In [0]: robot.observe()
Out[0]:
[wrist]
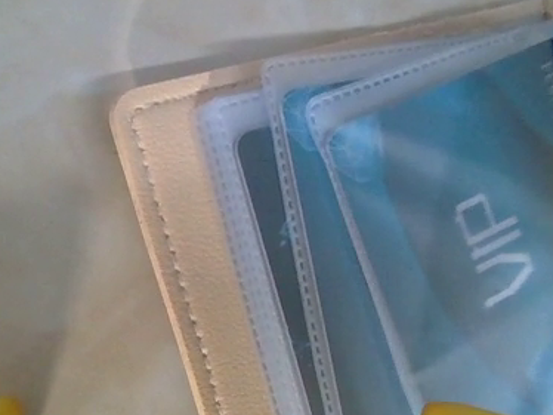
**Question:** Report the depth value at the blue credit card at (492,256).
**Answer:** The depth at the blue credit card at (492,256) is 11.4 cm.

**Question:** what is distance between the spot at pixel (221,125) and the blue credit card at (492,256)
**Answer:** The actual distance between the spot at pixel (221,125) and the blue credit card at (492,256) is close to 5.7 cm.

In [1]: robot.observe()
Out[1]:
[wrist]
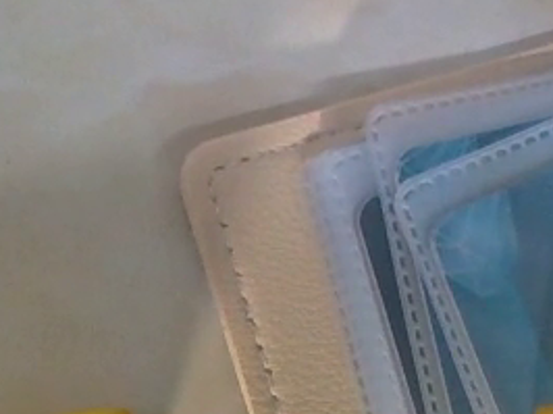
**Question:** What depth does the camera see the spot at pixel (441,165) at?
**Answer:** The distance from the camera to the spot at pixel (441,165) comes out to 10.0 cm.

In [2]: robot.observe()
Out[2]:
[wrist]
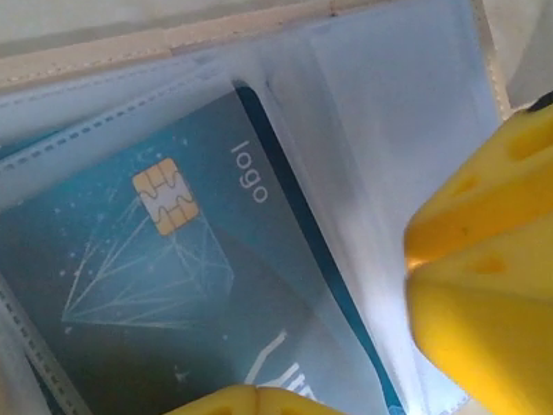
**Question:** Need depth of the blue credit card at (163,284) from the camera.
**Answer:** The distance from the camera to the blue credit card at (163,284) comes out to 9.3 cm.

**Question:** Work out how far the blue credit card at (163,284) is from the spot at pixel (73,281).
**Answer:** The direct distance between the blue credit card at (163,284) and the spot at pixel (73,281) works out to 1.5 cm.

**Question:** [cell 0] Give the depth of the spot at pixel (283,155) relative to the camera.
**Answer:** Measured from the camera, the spot at pixel (283,155) is 10.2 cm away.

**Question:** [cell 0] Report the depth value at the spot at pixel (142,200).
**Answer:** From where the picture was taken, the spot at pixel (142,200) is about 10.1 cm away.

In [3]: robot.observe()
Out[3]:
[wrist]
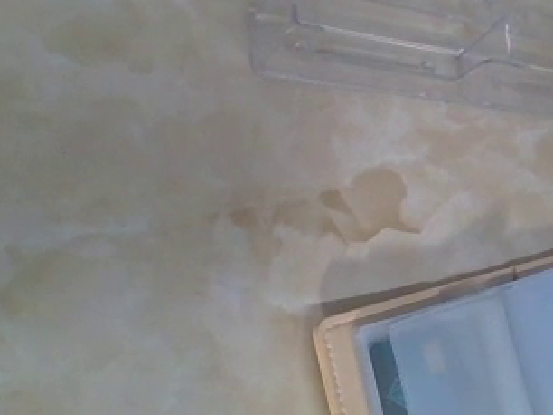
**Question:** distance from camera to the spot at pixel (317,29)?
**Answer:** The distance from the camera to the spot at pixel (317,29) comes out to 27.2 cm.

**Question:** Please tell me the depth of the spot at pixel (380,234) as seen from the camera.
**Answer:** Measured from the camera, the spot at pixel (380,234) is 26.6 cm away.

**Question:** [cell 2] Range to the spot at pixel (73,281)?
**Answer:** The spot at pixel (73,281) has a depth from the camera of 8.6 cm.

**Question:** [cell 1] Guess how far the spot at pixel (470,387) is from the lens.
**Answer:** The estimated depth of the spot at pixel (470,387) from the camera is 10.0 cm.

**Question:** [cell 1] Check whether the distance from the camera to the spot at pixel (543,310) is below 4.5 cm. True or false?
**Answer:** False

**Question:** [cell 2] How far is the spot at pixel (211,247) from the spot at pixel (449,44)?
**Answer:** The spot at pixel (211,247) and the spot at pixel (449,44) sit about 10.1 cm from each other.

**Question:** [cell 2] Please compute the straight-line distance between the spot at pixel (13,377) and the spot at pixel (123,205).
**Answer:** The 3D distance between the spot at pixel (13,377) and the spot at pixel (123,205) comes to 3.2 cm.

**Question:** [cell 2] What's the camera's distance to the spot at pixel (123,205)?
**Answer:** Measured from the camera, the spot at pixel (123,205) is 9.2 cm away.

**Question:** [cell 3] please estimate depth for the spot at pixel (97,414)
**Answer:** From the look of it, the spot at pixel (97,414) is 20.8 cm from the camera.

